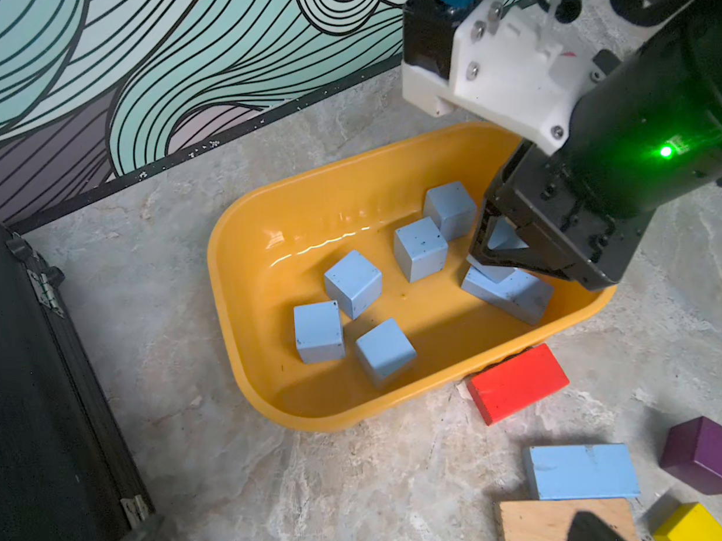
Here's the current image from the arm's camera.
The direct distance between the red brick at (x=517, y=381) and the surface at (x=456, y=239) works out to 12.2 centimeters.
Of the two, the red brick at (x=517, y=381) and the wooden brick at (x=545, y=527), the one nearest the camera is the wooden brick.
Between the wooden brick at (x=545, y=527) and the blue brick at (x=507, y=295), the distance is 14.0 centimeters.
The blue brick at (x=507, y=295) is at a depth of 28.6 centimeters.
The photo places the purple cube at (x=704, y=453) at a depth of 21.5 centimeters.
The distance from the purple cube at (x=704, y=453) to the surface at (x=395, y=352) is 18.7 centimeters.
